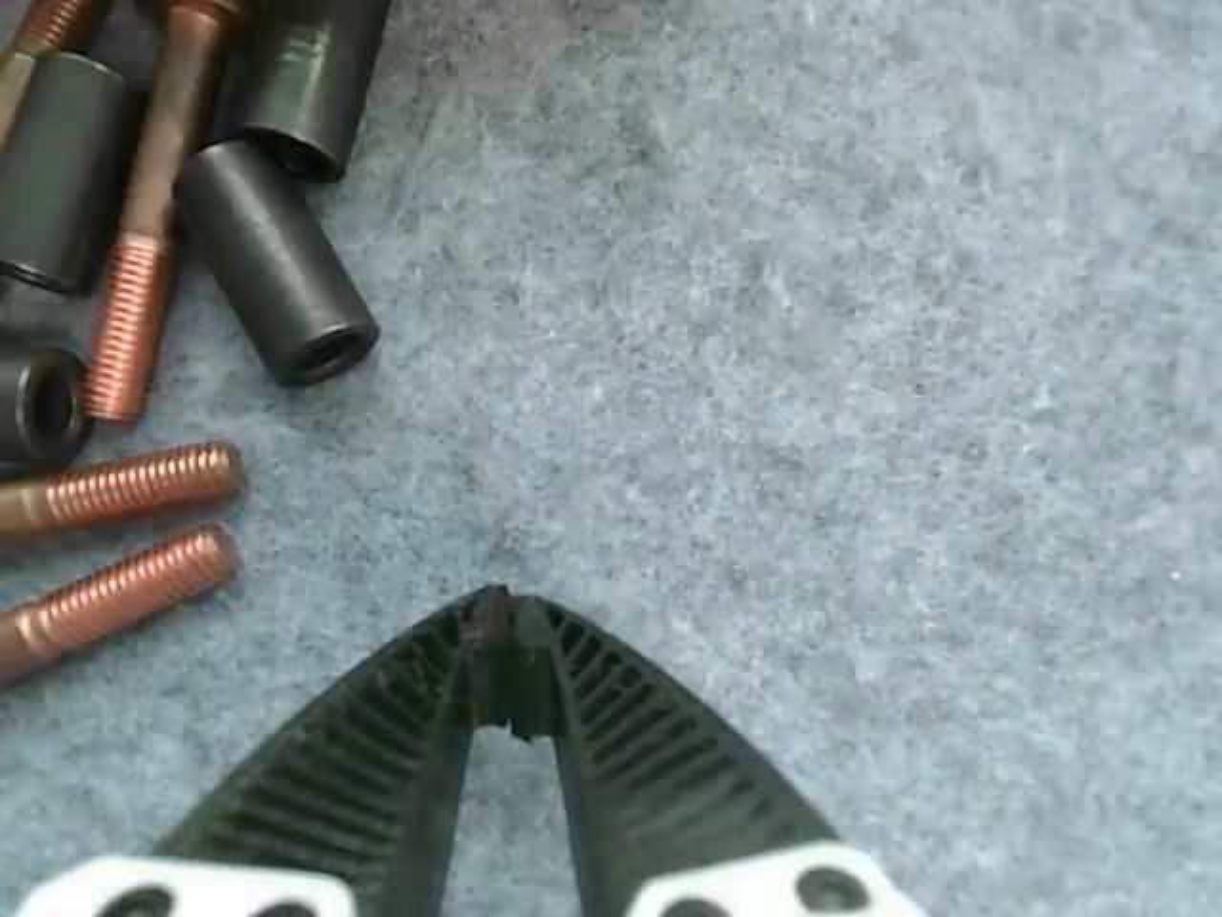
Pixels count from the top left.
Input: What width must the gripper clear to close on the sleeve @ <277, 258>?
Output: 1.7 cm
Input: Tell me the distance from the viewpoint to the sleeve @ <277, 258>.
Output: 13.3 cm
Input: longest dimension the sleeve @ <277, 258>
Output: 4.0 cm
